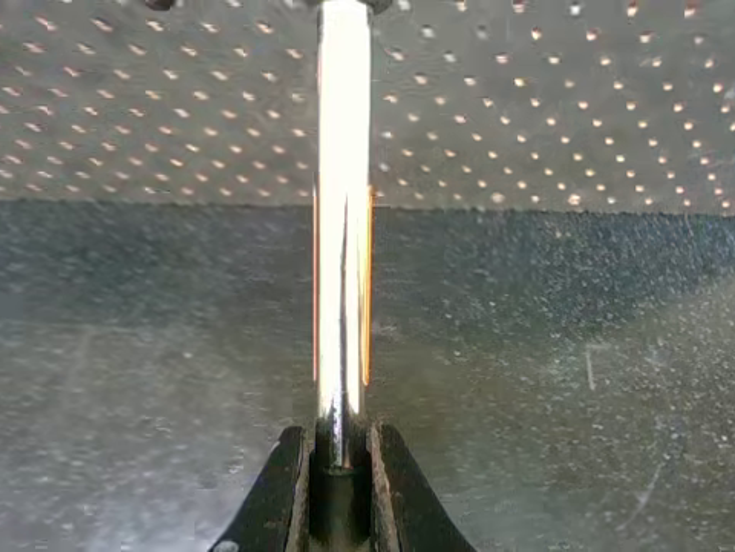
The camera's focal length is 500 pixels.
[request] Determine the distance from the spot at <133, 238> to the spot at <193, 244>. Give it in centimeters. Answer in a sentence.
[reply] The spot at <193, 244> lies at a distance from the spot at <133, 238> of about 4.1 centimetres.
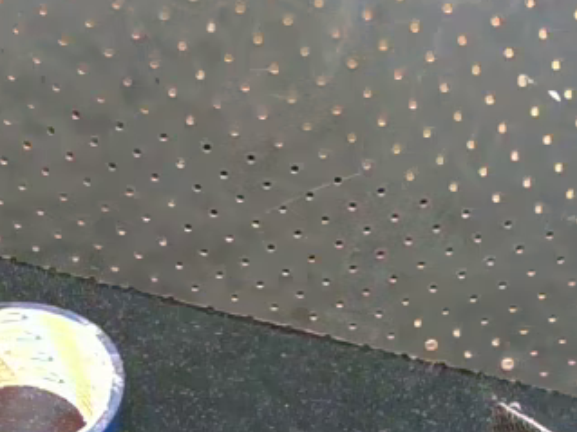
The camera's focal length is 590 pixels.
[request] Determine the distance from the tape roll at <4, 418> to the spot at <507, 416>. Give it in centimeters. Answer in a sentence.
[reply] The spot at <507, 416> lies at a distance from the tape roll at <4, 418> of about 24.1 centimetres.
